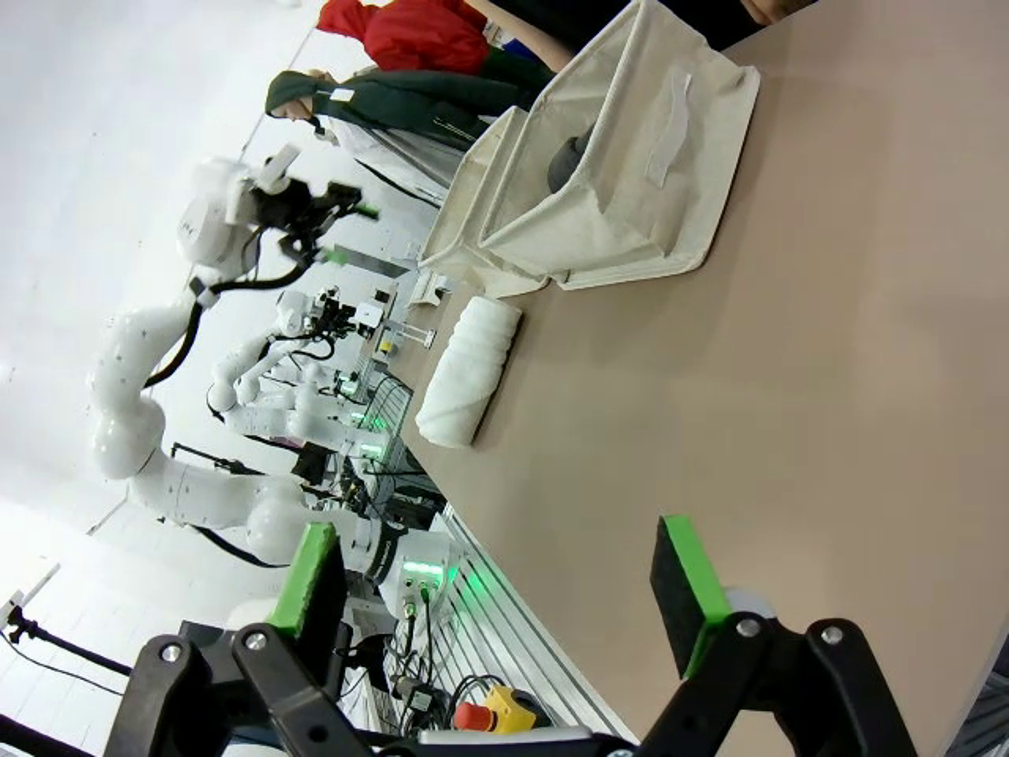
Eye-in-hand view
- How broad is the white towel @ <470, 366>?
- 85 mm
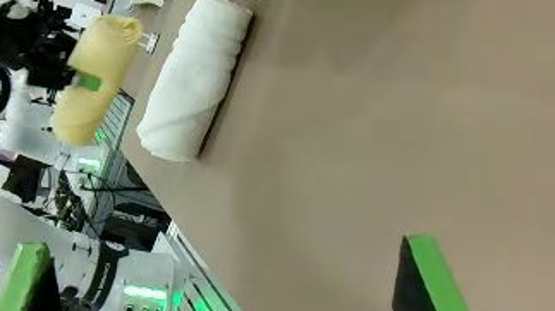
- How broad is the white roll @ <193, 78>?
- 82 mm
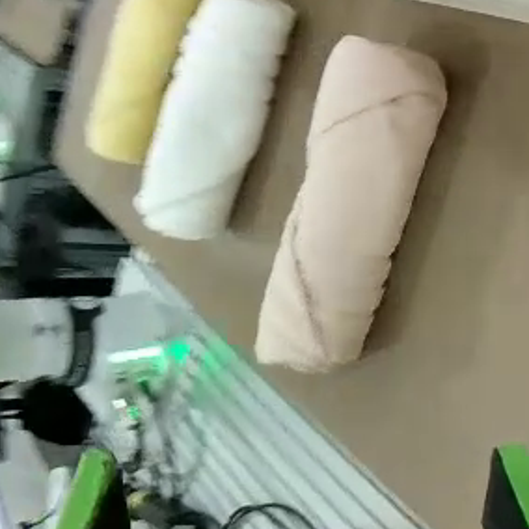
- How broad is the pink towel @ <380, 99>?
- 68 mm
